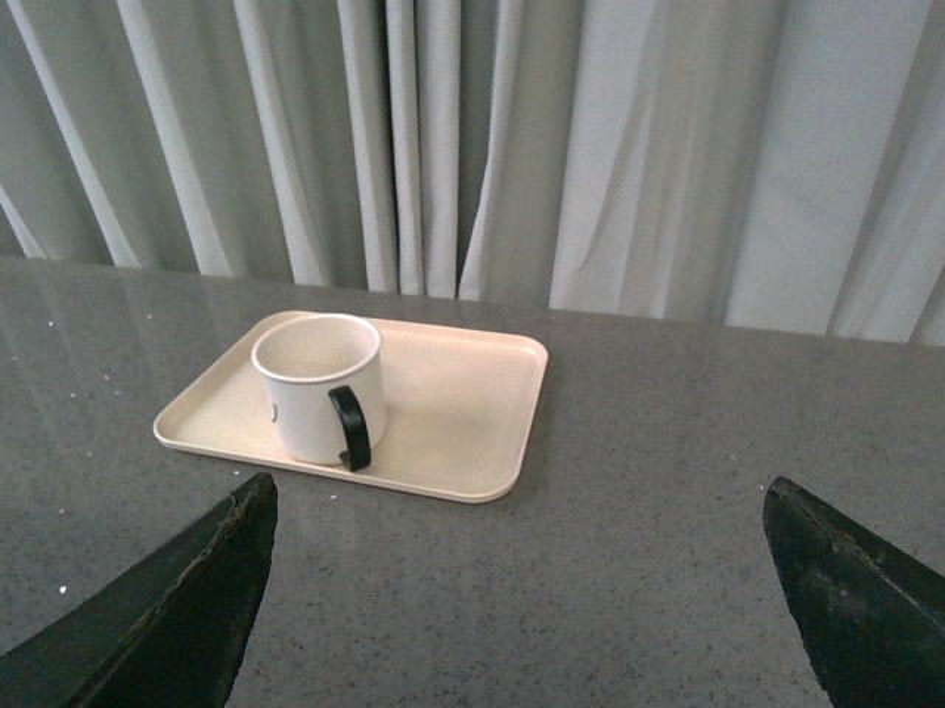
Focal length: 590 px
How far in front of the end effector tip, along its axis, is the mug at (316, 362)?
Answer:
0.341 meters.
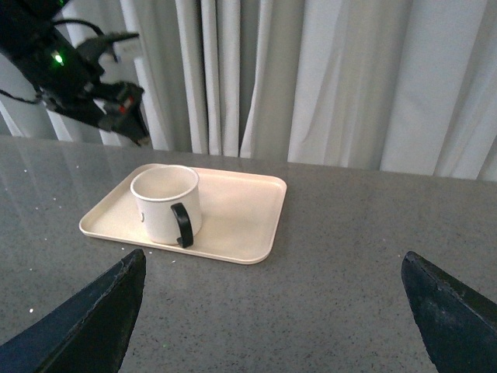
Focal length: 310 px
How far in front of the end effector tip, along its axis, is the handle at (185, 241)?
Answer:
0.243 meters.
